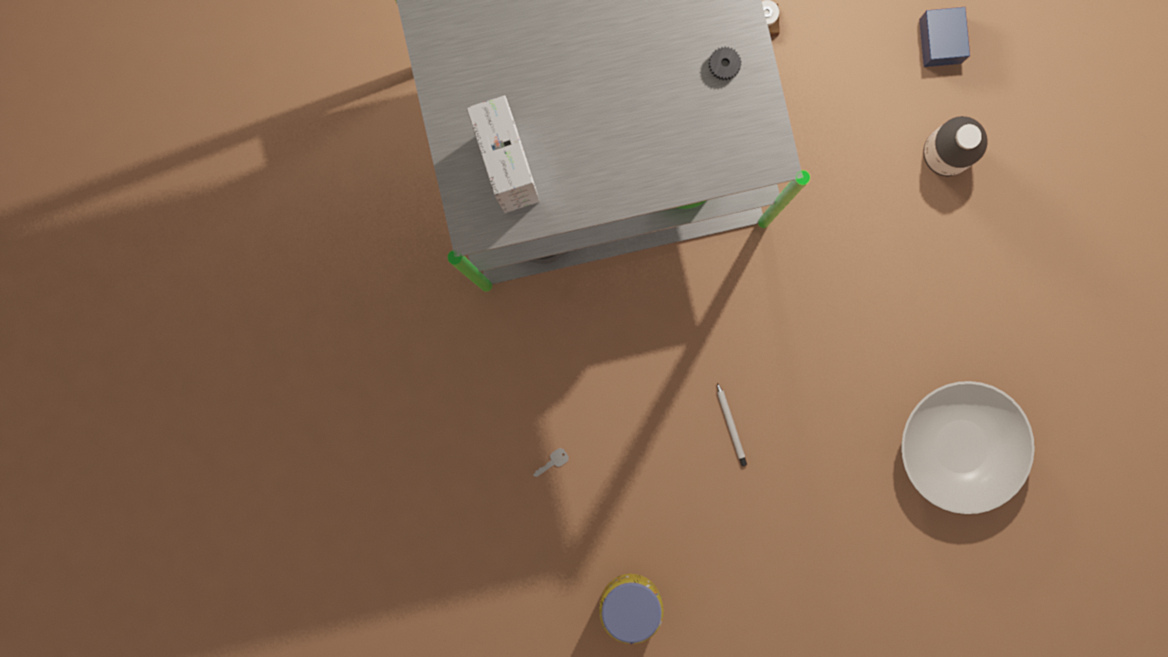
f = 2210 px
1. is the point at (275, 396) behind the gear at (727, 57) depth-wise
yes
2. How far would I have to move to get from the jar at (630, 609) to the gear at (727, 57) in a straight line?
~0.82m
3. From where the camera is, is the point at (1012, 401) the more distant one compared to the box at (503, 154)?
yes
